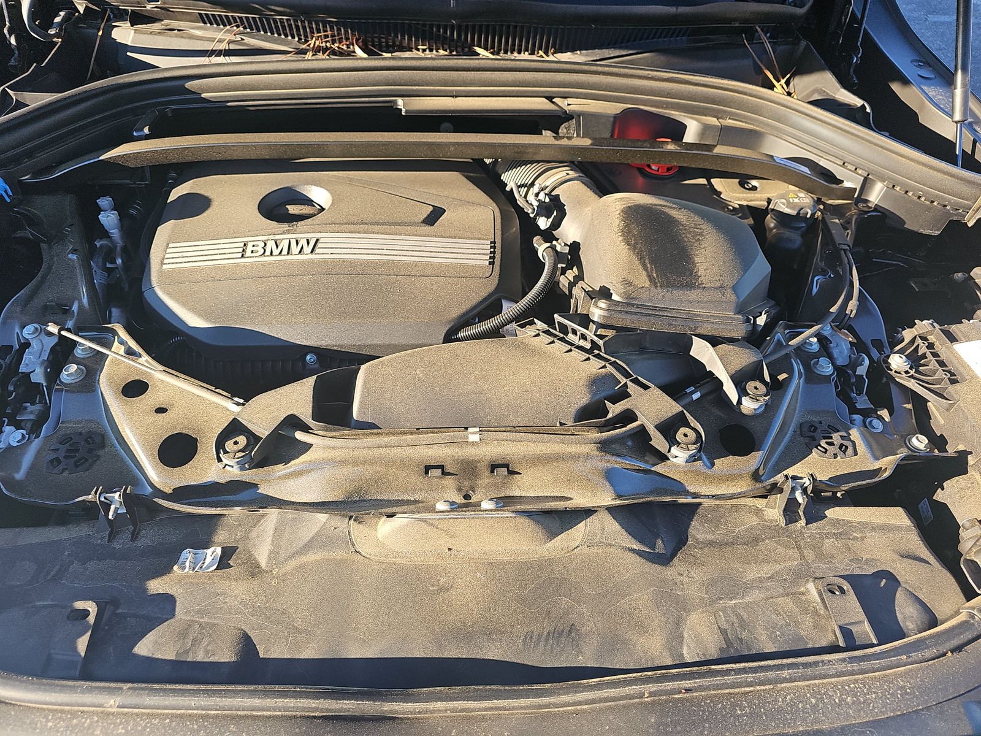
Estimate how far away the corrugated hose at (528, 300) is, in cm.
85.2
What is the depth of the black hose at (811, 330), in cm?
77.8
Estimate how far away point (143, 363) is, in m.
0.76
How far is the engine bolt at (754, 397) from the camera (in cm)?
69.4
